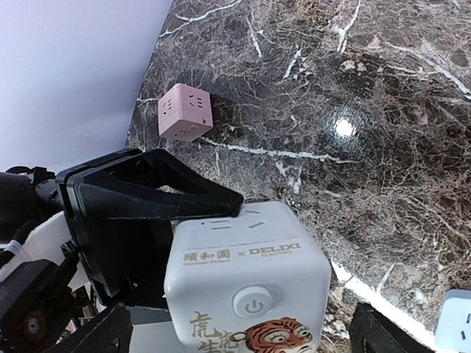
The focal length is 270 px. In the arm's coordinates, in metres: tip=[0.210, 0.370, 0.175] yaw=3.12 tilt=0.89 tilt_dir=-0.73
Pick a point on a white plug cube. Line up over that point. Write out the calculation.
White plug cube: pixel (249, 275)
Spot straight below the gripper: (242, 321)
Offset right in the image ≈ 0.014 m
Offset up in the image ≈ 0.023 m
Image right, in the arm's axes = (cos(yaw), sin(yaw)) = (cos(3.12), sin(3.12)) = (-1.000, 0.022)
Image up, in the arm's axes = (-sin(yaw), cos(yaw)) = (-0.022, -1.000)
Move = offset right * image right + offset up * image up = 0.014 * (-1.000, 0.022) + 0.023 * (-0.022, -1.000) = (-0.015, -0.023) m
New position = tip + move = (0.210, 0.370) + (-0.015, -0.023) = (0.195, 0.347) m
Distance to move = sqrt((-0.015)^2 + (-0.023)^2) = 0.027 m
Lined up already (within 0.02 m)? 0.027 >= 0.02, so no
